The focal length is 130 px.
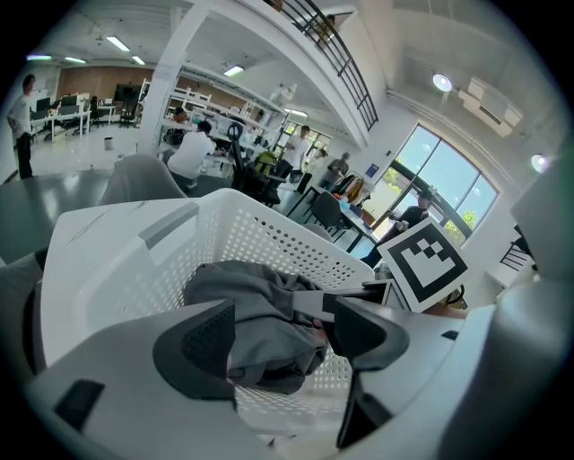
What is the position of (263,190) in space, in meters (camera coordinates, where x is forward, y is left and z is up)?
(1.452, 0.253, 0.444)

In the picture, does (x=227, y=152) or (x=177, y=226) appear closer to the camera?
(x=177, y=226)

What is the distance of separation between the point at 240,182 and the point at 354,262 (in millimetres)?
1407

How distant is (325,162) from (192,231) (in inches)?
170.01

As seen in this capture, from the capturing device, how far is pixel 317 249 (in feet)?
0.90

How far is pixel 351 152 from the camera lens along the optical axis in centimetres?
416.7

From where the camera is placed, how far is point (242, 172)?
136.5cm

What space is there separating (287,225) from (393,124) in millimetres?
5824

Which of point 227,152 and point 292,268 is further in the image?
point 227,152

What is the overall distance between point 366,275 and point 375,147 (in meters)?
5.28

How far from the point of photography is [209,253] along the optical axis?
0.841 ft

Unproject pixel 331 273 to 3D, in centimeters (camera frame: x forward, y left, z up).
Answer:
(29.9, -10.5, -9.9)

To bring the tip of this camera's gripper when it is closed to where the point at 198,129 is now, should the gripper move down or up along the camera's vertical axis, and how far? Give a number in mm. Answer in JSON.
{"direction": "up", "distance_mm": 1413}

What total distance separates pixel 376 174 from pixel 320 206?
11.169ft

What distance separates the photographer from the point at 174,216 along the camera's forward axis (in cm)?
13.1

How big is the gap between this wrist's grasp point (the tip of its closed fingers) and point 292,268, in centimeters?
19.6

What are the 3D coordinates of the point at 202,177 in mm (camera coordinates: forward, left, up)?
(2138, 1520, 974)

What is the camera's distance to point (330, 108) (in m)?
2.45

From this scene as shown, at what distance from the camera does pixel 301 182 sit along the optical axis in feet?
13.12

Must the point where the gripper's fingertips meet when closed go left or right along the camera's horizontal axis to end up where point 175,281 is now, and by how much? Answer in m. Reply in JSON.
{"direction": "left", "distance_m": 0.177}

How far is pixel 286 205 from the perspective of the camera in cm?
297.0

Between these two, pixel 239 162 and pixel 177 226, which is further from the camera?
pixel 239 162

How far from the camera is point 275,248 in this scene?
28.3 centimetres

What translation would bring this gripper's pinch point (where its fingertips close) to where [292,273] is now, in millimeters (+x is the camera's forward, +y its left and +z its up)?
(201, -8, -47)

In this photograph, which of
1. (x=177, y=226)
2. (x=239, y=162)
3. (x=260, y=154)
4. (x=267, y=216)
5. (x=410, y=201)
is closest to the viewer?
(x=177, y=226)

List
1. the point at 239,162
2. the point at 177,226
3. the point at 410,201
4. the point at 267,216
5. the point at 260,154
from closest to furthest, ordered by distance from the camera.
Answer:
the point at 177,226 < the point at 267,216 < the point at 239,162 < the point at 260,154 < the point at 410,201

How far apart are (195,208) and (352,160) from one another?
17.399 ft
